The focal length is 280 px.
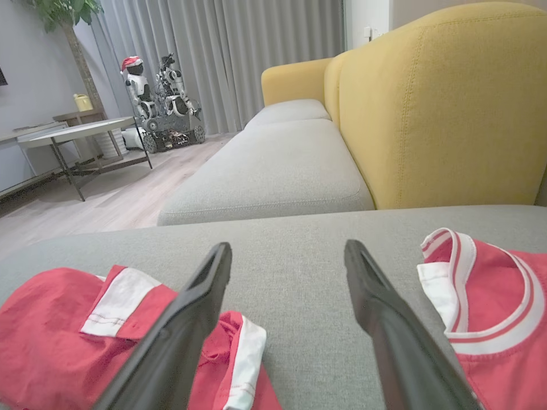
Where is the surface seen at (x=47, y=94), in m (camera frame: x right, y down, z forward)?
(-2.229, -1.090, 2.858)

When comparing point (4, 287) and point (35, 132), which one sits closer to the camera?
point (4, 287)

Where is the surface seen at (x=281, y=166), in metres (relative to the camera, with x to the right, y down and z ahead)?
(0.022, -0.108, 0.813)

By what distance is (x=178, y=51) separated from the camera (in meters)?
3.595

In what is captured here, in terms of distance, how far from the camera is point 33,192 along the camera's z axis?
250.5 cm

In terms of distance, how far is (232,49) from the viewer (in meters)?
3.532

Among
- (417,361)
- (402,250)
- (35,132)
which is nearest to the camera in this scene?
(417,361)

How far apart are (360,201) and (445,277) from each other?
423 mm

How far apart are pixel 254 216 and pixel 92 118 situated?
3.039 meters

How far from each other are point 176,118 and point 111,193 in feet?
5.294

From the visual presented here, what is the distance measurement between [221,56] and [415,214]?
12.165 ft

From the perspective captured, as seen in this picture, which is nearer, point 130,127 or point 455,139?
point 455,139

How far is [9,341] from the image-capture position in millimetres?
238

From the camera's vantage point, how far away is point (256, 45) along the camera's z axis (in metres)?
3.489

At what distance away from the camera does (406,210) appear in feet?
1.594

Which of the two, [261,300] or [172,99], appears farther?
[172,99]

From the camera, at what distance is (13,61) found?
2546 mm

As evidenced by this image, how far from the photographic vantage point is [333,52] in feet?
11.195

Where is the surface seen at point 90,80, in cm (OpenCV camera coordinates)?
(-197.7, -134.5, 317.0)

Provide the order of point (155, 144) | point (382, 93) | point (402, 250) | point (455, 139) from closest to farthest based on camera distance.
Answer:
point (402, 250) < point (455, 139) < point (382, 93) < point (155, 144)

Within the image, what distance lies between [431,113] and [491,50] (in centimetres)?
12.6

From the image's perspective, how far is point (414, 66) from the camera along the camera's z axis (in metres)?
0.501

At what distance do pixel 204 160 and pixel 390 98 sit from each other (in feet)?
7.363
